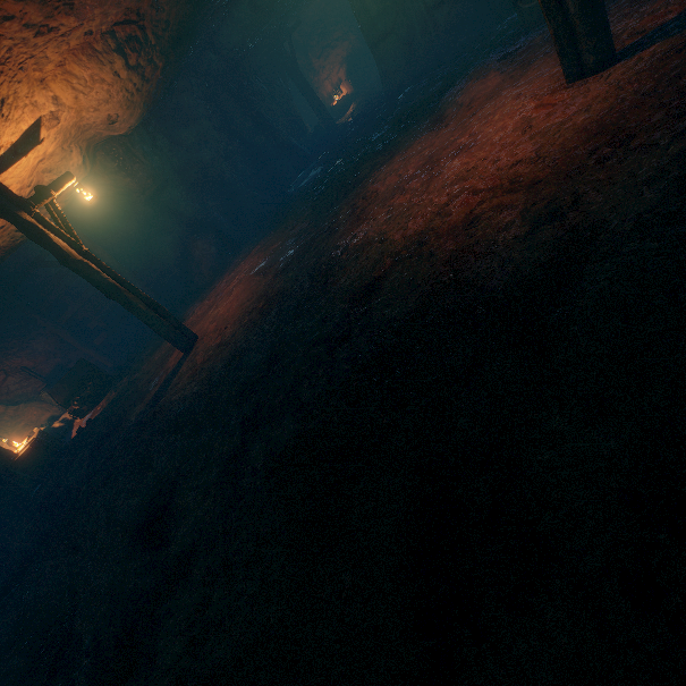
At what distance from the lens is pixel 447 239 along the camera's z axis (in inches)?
177

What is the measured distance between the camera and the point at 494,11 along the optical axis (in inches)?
401

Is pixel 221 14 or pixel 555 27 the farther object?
pixel 221 14

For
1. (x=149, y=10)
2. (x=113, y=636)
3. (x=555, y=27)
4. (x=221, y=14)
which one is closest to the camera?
(x=113, y=636)

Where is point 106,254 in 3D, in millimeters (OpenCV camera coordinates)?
(-8083, -2999, 12319)

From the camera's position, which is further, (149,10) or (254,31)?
(254,31)

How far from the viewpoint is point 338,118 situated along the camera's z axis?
69.3ft

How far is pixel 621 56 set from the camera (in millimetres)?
4705

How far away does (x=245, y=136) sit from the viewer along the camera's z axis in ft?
49.6

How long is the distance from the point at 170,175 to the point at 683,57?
1384cm

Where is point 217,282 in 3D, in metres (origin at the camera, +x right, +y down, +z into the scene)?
(-4.18, -1.98, 12.03)

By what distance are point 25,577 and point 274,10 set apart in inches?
684

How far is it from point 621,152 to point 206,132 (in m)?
14.6

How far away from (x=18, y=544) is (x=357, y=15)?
16.6m

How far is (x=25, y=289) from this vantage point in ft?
43.3

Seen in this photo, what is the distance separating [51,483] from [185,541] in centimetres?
732

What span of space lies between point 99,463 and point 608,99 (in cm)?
1023

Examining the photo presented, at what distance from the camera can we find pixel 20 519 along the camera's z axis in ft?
27.1

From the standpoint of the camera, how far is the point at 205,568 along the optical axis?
130 inches

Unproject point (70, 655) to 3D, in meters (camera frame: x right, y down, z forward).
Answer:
(-2.86, 3.29, 3.70)

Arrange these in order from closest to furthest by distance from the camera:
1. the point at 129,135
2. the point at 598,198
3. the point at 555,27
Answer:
1. the point at 598,198
2. the point at 555,27
3. the point at 129,135

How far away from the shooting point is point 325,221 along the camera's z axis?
7874mm

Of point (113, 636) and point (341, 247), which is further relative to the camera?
point (341, 247)
